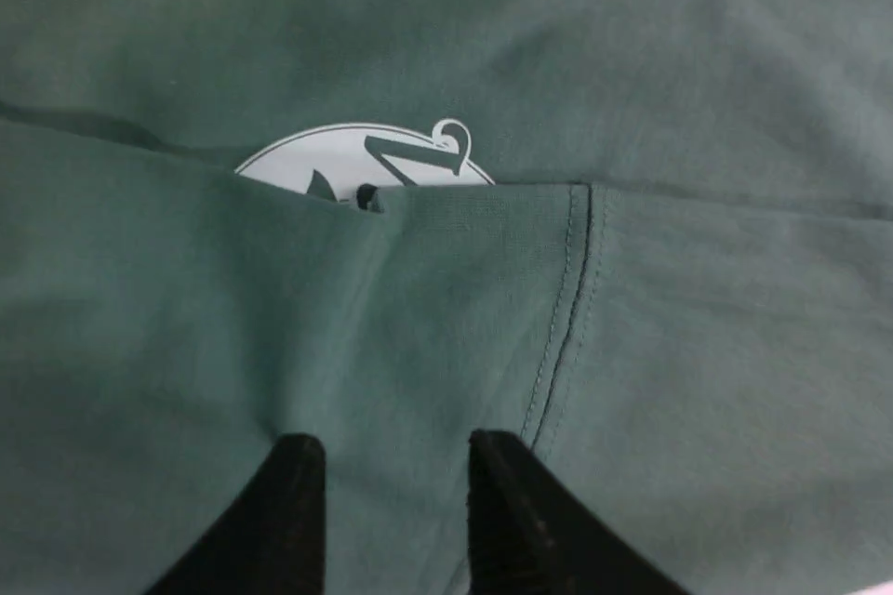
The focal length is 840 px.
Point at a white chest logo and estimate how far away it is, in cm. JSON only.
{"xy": [358, 158], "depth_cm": 18.5}
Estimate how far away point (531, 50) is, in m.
0.18
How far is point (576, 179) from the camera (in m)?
0.18
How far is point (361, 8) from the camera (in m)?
0.18
